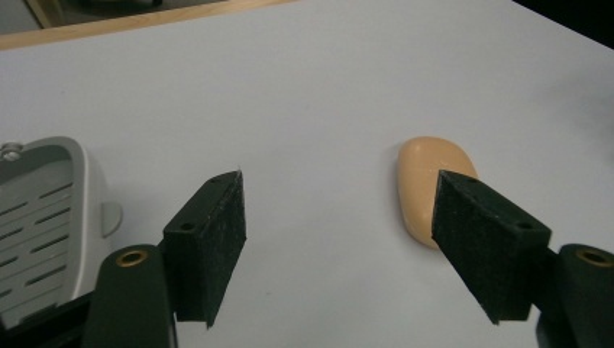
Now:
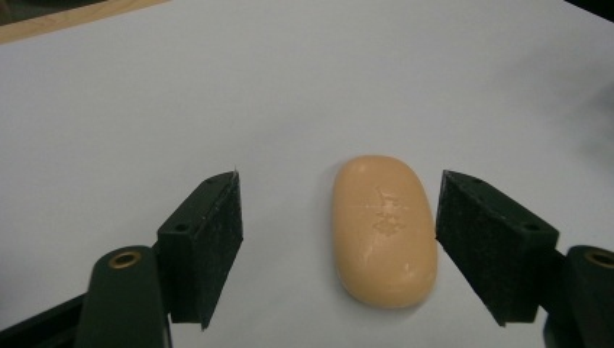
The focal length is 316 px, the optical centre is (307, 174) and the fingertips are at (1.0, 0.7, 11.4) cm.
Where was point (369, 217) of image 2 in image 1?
[427, 188]
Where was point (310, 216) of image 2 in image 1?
[374, 186]
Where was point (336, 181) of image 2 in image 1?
[399, 158]
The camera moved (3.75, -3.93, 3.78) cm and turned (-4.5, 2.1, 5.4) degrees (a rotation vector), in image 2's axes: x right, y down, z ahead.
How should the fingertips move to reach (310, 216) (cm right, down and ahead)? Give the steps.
In image 1: (374, 186)
Lens distortion: small
Without the rotation = (374, 186) rotated by (4.5, -2.1, -5.4) degrees = (362, 155)
Parallax in y = 155 − 216 = -61 px
Pixels from centre = 155 − 174 = -19 px
Depth = (focal length × move down − pixels from centre × move ahead) / parallax = (316 × (-3.93) − (-19) × 3.78) / (-61) = (-1241.88 − (-71.82)) / (-61) = -1170.06 / (-61) = 19.2 cm
Right of the camera = (x − centre x) × depth / focal length = (310 − 307) × 19.2 / 316 = 0.2 cm
Down from the camera = (y − centre y) × depth / focal length = (216 − 174) × 19.2 / 316 = 2.6 cm
From the fingertips = (right, down, depth) − fingertips = (0.2, 2.6, 19.2) − (1.0, 0.7, 11.4) = (-0.8, 1.9, 7.8) cm
Would closing now pinch that exact spot? no
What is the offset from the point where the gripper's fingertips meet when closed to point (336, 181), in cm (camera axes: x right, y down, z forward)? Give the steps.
In image 1: (399, 158)
Lens distortion: small
Without the rotation = (399, 158) rotated by (4.5, -2.1, -5.4) degrees = (384, 125)
Parallax in y = 125 − 181 = -56 px
Pixels from centre = 125 − 174 = -49 px
Depth = (focal length × move down − pixels from centre × move ahead) / parallax = (316 × (-3.93) − (-49) × 3.78) / (-56) = (-1241.88 − (-185.22)) / (-56) = -1056.66 / (-56) = 18.9 cm
Right of the camera = (x − centre x) × depth / focal length = (336 − 307) × 18.9 / 316 = 1.7 cm
Down from the camera = (y − centre y) × depth / focal length = (181 − 174) × 18.9 / 316 = 0.4 cm
From the fingertips = (right, down, depth) − fingertips = (1.7, 0.4, 18.9) − (1.0, 0.7, 11.4) = (0.7, -0.3, 7.5) cm
Would closing now pinch that exact spot? no
